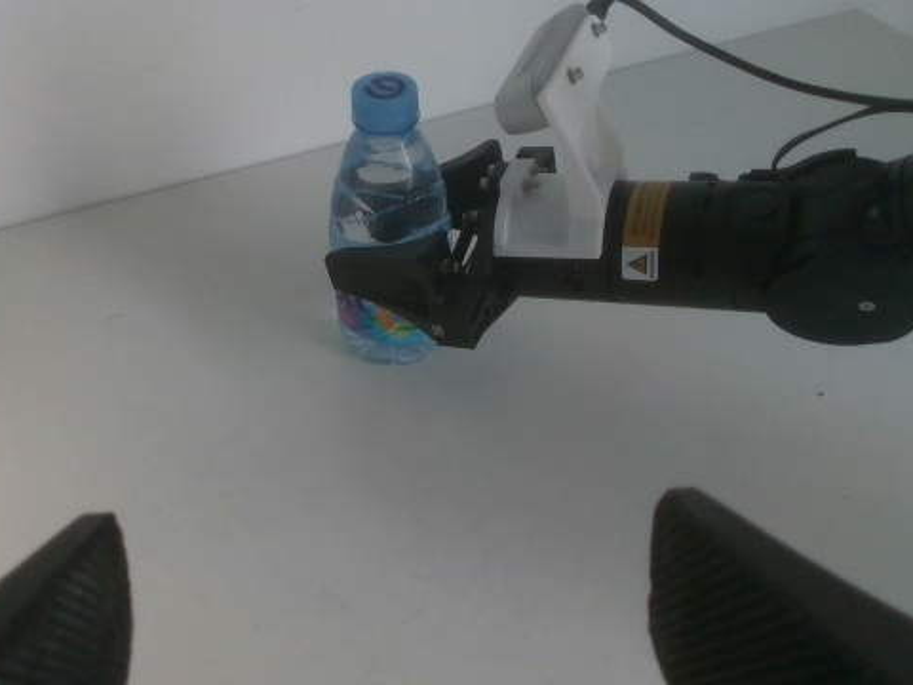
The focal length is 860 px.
**How far do the arm's fingertips sit from the bottle located at (x=390, y=191)?**
12.4 inches.

**Is the cap less than 6 inches from where the fingers end?**
No.

